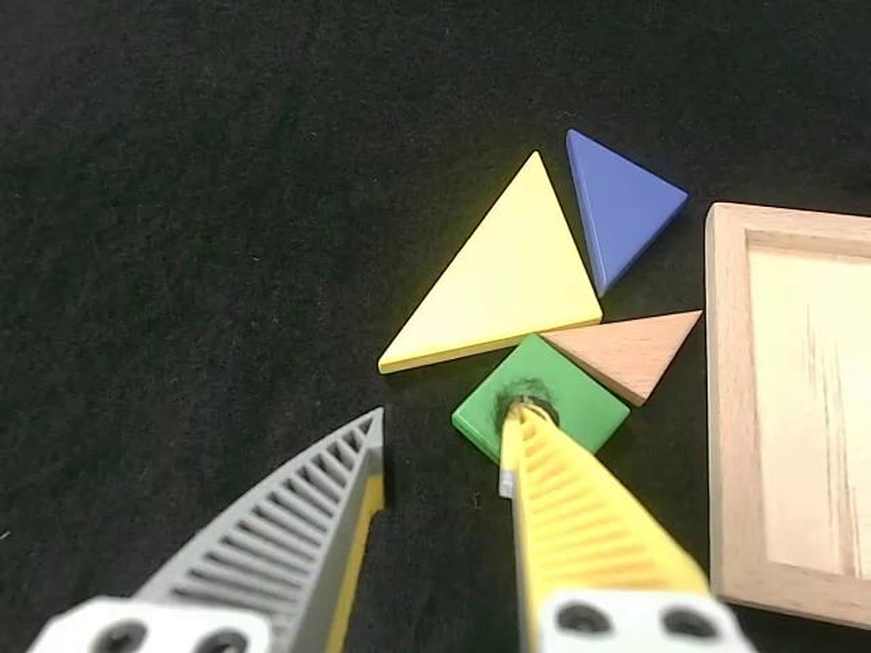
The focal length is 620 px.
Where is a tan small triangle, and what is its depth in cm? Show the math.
Position in the image: (630, 351)
Edges: (620, 321), (632, 403)
Span in the image = √((632 − 620)² + (403 − 321)²) = 83 px
True span ≈ 2.4 cm
Depth = focal length × true span ÷ span in the image = 620 × 2.4 ÷ 83 = 17.9 cm
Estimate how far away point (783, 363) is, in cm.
17.8
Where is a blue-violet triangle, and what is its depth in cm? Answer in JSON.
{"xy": [618, 202], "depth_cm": 20.1}
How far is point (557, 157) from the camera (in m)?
0.22
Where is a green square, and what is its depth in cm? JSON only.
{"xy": [557, 397], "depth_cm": 16.9}
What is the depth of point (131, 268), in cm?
20.7
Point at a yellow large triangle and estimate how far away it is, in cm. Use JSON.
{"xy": [502, 272], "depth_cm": 19.0}
